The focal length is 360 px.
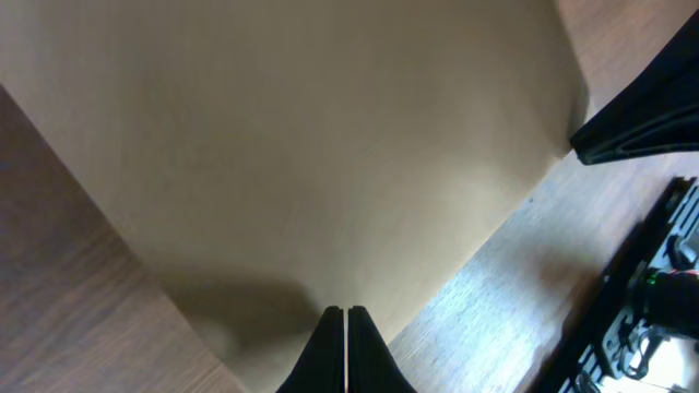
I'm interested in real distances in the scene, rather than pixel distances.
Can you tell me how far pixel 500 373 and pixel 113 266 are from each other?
329 millimetres

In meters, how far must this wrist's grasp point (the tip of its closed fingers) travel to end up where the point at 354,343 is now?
0.022

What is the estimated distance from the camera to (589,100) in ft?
1.211

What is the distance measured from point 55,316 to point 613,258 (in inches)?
20.41

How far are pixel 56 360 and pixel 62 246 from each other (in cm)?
5.5

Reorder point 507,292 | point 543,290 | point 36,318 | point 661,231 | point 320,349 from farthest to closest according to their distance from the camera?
point 661,231
point 543,290
point 507,292
point 36,318
point 320,349

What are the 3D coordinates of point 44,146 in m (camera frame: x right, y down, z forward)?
(-0.142, -0.024, 0.162)

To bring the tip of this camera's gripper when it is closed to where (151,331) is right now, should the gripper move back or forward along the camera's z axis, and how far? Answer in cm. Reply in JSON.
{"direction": "forward", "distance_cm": 9.2}

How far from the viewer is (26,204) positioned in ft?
0.526

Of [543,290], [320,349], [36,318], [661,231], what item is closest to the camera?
[320,349]

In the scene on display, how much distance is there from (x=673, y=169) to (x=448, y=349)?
43.8cm

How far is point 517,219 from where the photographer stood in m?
0.327

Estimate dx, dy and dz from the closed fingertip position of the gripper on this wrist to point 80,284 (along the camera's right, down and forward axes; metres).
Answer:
(-0.131, 0.009, 0.076)

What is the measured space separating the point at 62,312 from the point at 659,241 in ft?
1.859

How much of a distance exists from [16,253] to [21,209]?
21mm

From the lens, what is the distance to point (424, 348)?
0.281 m

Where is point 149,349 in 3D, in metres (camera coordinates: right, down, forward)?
(-0.107, 0.081, 0.188)

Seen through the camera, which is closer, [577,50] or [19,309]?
[19,309]

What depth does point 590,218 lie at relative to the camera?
387 mm

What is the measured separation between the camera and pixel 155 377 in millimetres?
190

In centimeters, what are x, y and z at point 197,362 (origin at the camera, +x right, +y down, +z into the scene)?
(-8.7, 9.4, 20.0)

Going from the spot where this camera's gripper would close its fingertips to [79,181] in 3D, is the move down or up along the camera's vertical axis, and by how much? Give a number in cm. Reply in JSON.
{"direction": "up", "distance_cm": 4.1}

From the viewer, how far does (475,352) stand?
31.1 centimetres

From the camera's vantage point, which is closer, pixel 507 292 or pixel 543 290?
pixel 507 292

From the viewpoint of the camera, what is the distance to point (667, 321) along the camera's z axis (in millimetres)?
370

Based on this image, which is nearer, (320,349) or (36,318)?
(320,349)

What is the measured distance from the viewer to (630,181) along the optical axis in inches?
16.77
